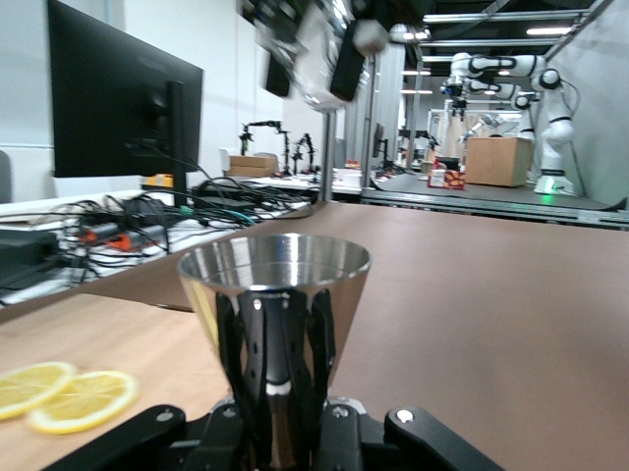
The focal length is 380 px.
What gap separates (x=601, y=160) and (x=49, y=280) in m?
2.479

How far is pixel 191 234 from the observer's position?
0.809m

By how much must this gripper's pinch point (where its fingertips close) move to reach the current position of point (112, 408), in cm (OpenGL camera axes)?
(-11.8, -4.3, -7.1)

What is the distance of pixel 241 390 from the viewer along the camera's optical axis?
0.085 m

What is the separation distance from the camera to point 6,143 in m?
2.018

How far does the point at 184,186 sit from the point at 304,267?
0.933 meters

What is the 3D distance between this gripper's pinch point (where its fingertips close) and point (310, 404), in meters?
0.083

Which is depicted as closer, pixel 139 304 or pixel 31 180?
pixel 139 304

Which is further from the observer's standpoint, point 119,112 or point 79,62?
point 119,112

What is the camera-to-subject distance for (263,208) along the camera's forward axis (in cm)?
114.9

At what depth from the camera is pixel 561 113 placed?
7.263 feet

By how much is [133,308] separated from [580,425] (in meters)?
0.402

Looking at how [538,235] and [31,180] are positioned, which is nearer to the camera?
[538,235]

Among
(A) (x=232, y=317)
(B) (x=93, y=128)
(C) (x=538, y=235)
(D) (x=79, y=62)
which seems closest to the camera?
(A) (x=232, y=317)

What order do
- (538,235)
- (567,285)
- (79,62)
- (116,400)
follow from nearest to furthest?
1. (116,400)
2. (567,285)
3. (79,62)
4. (538,235)

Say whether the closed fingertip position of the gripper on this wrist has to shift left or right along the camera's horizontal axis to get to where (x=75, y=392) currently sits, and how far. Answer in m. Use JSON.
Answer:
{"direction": "left", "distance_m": 0.149}

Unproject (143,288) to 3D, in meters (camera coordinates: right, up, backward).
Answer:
(-0.222, -0.063, -0.483)

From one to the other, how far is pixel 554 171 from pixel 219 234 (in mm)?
2207

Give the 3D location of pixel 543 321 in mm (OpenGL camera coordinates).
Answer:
(268, -97, -449)

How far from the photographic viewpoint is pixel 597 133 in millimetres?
2142

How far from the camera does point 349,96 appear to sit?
0.326 m

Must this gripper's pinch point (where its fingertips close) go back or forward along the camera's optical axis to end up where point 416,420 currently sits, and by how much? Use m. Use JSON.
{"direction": "back", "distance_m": 0.054}

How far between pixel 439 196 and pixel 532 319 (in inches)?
58.02

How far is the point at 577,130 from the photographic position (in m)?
2.375

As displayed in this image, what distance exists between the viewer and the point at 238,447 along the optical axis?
0.316ft

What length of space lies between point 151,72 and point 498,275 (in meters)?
0.901

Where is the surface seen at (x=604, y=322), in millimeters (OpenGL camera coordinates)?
(346, -100, -455)
